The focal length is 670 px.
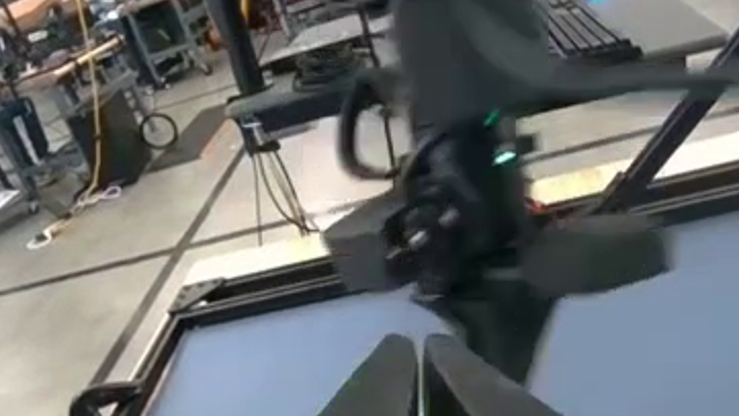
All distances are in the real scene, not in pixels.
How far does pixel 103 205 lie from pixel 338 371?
4056 millimetres

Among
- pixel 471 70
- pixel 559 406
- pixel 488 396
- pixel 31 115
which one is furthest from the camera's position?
pixel 31 115

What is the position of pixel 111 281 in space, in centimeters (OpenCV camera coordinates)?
(-127.7, 36.6, 323.2)

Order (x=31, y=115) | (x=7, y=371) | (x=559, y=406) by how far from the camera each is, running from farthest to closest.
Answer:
(x=31, y=115), (x=7, y=371), (x=559, y=406)

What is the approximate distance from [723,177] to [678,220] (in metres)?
0.077

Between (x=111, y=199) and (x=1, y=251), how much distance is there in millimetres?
741

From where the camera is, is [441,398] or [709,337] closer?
[441,398]

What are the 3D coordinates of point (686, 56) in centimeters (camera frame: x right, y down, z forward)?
(46.6, -22.2, 99.2)

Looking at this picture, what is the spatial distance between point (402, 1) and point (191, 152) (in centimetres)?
475.1

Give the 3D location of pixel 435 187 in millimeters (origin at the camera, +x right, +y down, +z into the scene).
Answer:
(30, -9, 303)

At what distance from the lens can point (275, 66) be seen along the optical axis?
1.232 m

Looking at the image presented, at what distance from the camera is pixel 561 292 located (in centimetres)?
27.8

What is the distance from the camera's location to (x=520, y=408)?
0.245 feet

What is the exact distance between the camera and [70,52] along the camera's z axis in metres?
4.867

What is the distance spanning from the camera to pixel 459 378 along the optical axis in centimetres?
8.5

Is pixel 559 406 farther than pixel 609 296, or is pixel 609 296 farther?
pixel 609 296

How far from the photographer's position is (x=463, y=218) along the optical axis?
0.304m

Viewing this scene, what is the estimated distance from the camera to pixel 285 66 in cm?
122.5

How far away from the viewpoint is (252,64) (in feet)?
3.779

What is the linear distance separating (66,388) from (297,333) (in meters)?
2.143

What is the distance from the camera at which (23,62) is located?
4.689 metres

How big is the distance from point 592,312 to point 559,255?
1.162 ft

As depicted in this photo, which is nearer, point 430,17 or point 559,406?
point 430,17
